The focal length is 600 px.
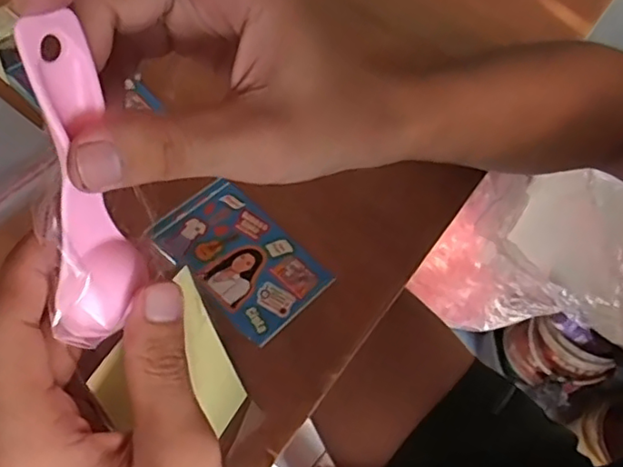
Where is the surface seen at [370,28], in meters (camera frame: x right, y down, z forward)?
(0.047, -0.161, 0.470)

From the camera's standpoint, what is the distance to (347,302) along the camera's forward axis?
1.140 ft

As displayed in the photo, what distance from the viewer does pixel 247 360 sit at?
319mm

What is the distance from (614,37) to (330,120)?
36.62 inches

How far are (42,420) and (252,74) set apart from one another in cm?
12.2

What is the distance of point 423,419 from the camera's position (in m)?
0.471

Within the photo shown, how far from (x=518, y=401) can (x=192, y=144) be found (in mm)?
429

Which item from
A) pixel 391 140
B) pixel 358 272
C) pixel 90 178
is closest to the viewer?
pixel 90 178

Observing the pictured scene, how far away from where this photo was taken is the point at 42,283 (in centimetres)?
19.5

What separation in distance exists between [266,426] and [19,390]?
0.149 meters

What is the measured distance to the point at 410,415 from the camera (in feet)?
1.545

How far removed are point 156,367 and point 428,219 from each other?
0.752 ft

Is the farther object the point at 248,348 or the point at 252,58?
the point at 248,348

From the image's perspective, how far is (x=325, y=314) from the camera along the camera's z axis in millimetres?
342

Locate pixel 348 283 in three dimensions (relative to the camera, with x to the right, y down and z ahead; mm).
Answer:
(22, 30, 354)

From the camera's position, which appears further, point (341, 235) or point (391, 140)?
point (341, 235)

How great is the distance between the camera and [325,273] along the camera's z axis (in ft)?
1.163

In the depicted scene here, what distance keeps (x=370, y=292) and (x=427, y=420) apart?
0.172 m

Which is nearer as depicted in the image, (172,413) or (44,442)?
(44,442)

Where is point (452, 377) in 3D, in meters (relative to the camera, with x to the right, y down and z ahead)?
(0.113, 0.115, 0.477)

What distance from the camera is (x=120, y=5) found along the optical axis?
18.3 centimetres

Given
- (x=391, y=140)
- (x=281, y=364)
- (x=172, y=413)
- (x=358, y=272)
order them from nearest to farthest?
(x=172, y=413), (x=391, y=140), (x=281, y=364), (x=358, y=272)

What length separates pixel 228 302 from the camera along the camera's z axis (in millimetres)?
341
